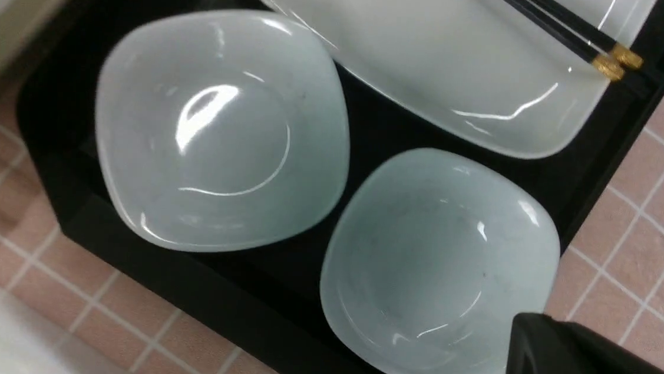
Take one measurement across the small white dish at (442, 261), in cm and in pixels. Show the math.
Physical size ≈ 12.4 cm
Edges: (378, 369), (495, 173)
Apparent size = sqrt((495 - 378)^2 + (369 - 173)^2) = 228 px
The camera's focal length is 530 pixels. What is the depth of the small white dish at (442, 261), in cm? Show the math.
Depth = focal length * physical size / apparent size = 530 * 12.4 / 228 = 28.8 cm
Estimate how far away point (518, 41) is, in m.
0.323
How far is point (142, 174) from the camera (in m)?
0.274
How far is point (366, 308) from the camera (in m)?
0.298
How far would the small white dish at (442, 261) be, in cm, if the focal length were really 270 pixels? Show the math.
Depth = focal length * physical size / apparent size = 270 * 12.4 / 228 = 14.7 cm
